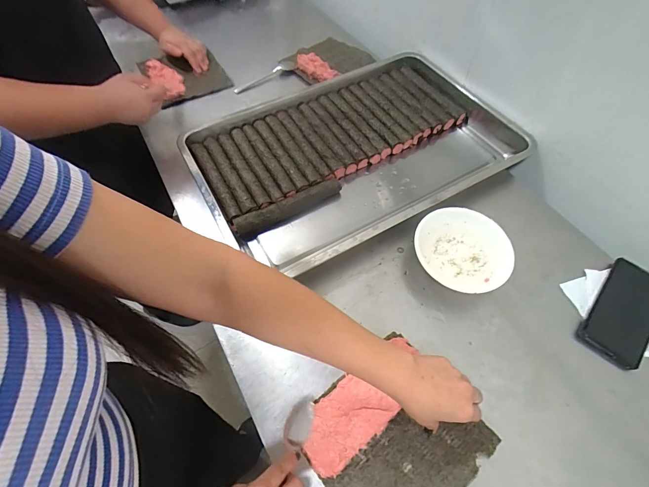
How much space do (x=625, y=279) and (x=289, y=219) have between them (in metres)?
0.54

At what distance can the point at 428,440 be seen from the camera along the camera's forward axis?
0.41 metres

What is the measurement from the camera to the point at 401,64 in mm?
727

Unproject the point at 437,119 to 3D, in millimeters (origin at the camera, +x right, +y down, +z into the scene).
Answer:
(228, -250, 660)

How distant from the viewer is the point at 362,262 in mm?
535

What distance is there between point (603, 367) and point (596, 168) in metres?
0.32

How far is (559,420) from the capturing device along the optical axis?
0.41 m

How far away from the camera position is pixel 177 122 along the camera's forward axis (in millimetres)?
727

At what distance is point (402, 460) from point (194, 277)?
337mm

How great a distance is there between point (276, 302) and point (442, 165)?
521mm

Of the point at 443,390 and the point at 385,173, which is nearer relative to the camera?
the point at 443,390

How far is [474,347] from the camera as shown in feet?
1.52

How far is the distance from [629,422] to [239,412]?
102.1 centimetres

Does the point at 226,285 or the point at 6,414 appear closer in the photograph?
the point at 6,414

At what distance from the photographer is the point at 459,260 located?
518 mm

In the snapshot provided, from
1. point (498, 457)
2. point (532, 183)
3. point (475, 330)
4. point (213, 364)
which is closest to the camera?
point (498, 457)

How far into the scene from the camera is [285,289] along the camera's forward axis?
0.978 ft

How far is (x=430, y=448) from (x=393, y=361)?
16.4cm

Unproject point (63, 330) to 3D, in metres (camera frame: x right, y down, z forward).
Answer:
(-0.131, 0.044, 0.164)

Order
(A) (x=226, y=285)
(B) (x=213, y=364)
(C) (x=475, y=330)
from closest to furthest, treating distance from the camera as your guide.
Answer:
(A) (x=226, y=285) → (C) (x=475, y=330) → (B) (x=213, y=364)

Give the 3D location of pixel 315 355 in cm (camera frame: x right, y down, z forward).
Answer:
(-0.8, 10.8, 31.5)

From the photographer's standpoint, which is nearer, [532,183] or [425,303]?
[425,303]

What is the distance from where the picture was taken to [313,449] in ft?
1.30
